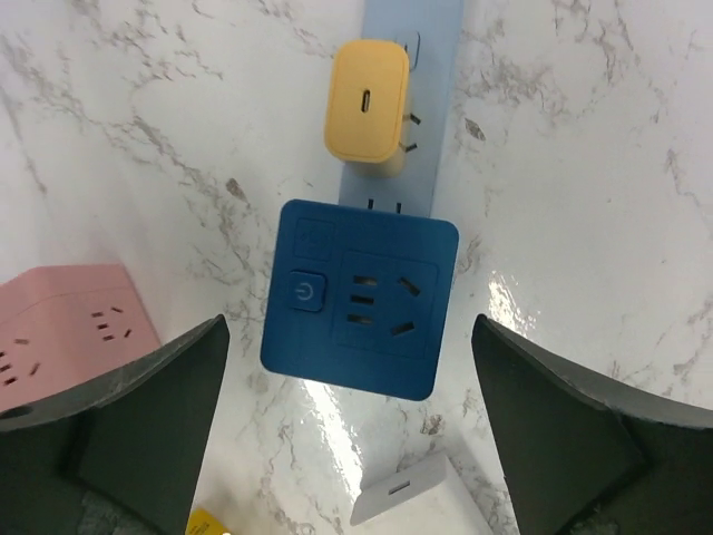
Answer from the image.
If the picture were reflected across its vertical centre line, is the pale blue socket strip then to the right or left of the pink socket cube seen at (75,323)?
left

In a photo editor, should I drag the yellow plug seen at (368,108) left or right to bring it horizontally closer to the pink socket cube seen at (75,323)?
left

